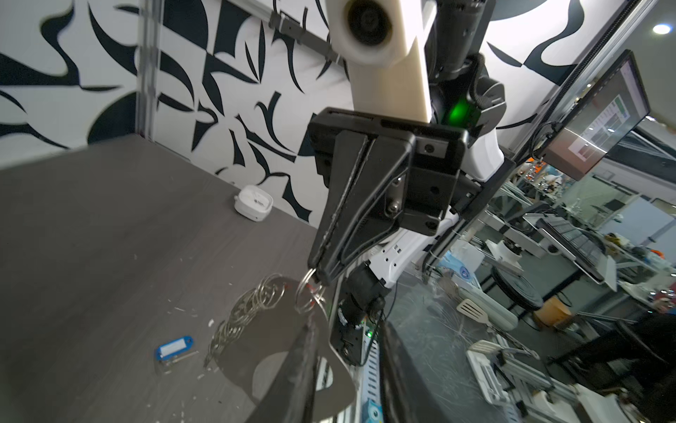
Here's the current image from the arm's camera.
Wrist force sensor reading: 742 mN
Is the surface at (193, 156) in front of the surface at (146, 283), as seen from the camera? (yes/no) No.
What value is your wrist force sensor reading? 742 mN.
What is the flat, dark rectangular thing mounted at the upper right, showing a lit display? A monitor screen.
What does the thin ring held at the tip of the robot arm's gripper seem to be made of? Metal wire.
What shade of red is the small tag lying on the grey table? It's blue, not red.
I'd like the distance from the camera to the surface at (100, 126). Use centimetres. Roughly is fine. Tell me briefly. Approximately 64 cm.
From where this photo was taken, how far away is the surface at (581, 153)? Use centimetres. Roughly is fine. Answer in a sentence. Its depth is about 57 cm.
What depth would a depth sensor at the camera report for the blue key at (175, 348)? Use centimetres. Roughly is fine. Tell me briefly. Roughly 37 cm from the viewpoint.
